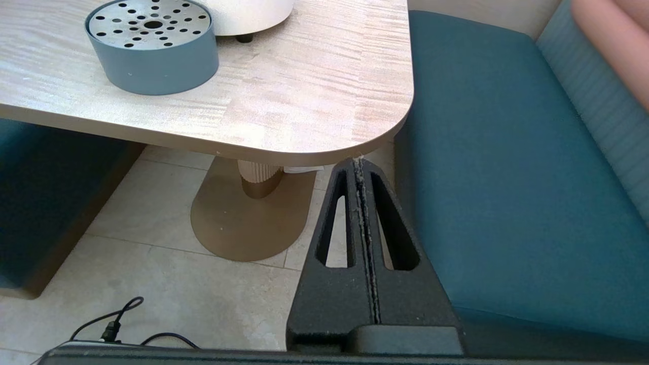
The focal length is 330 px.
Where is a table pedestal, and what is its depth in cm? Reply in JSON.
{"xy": [246, 227], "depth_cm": 107.6}
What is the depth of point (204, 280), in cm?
95.7
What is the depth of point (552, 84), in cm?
106.1
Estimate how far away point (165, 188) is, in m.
1.13
